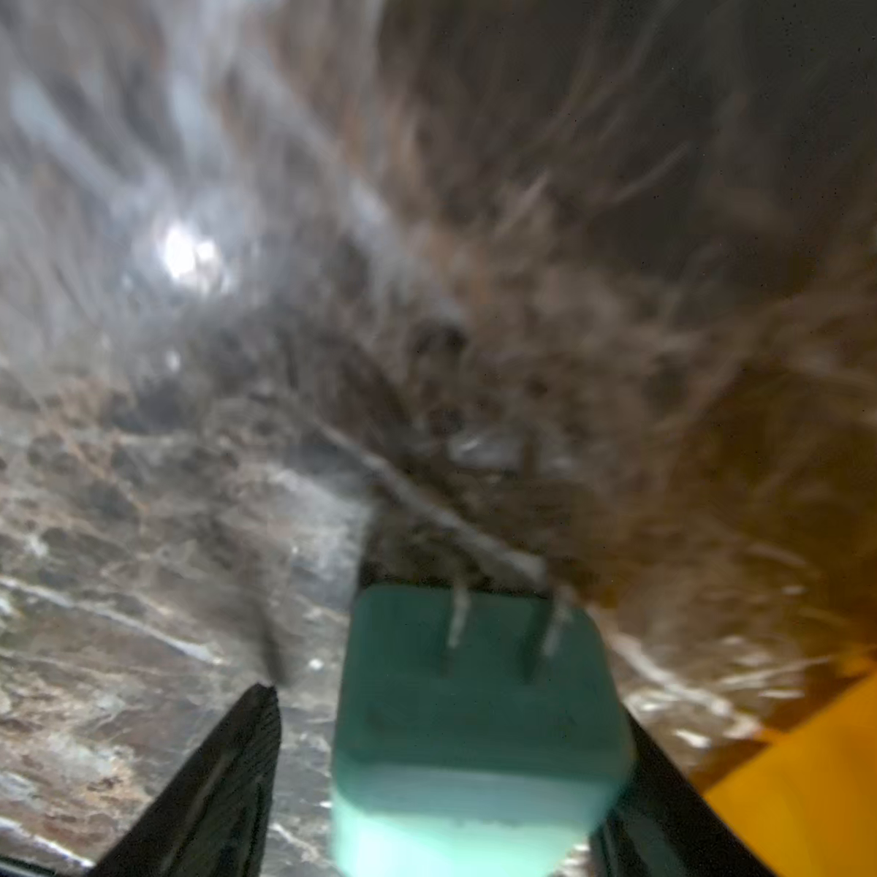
### If I wanted my jaws lined up with the teal-green plug at (476, 722), how far would I slide sideways (inches)?
0.3 inches to the right.

### Can you tell how far the teal-green plug at (476, 722) is from the camera (inches)?
Looks like 2.7 inches.

